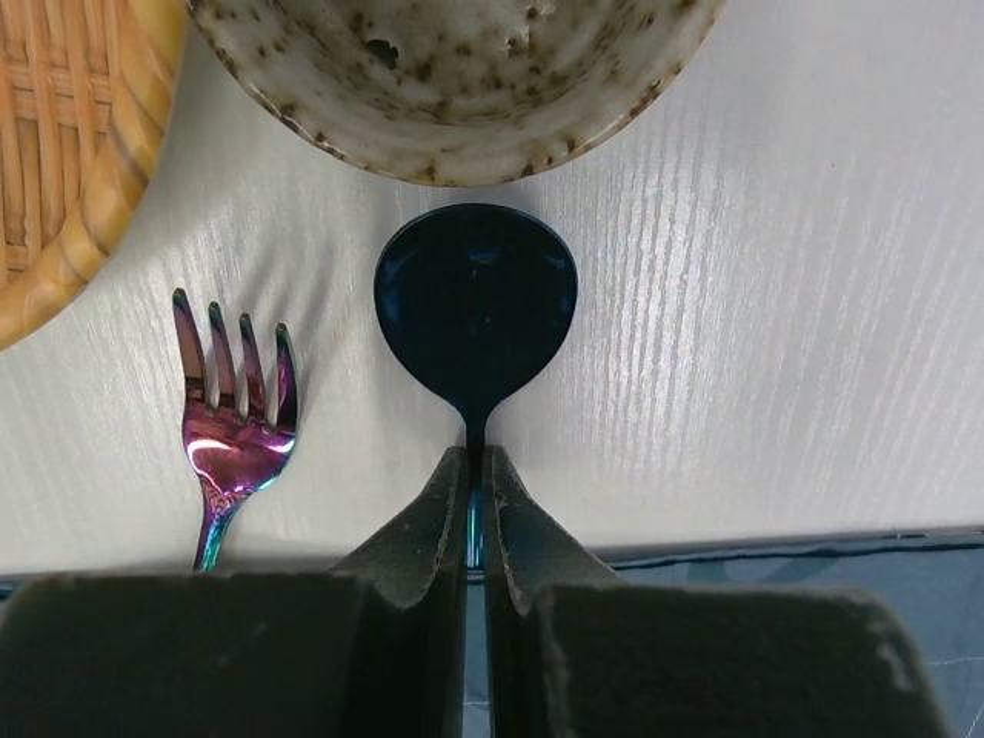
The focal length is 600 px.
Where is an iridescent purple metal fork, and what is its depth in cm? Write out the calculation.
Location: (237, 452)
Edges: (184, 430), (297, 421)
Apparent size = sqrt((297 - 184)^2 + (430 - 421)^2) = 113 px
Real size: about 2.7 cm
Depth = focal length * real size / apparent size = 600 * 2.7 / 113 = 14.3 cm
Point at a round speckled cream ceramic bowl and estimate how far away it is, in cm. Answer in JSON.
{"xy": [452, 93], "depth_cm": 10.8}
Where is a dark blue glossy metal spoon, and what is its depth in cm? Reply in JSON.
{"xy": [477, 280], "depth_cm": 12.2}
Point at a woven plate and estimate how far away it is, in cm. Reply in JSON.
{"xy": [86, 65], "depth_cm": 9.3}
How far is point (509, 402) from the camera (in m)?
0.142
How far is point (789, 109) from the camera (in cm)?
11.4
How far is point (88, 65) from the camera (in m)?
0.094
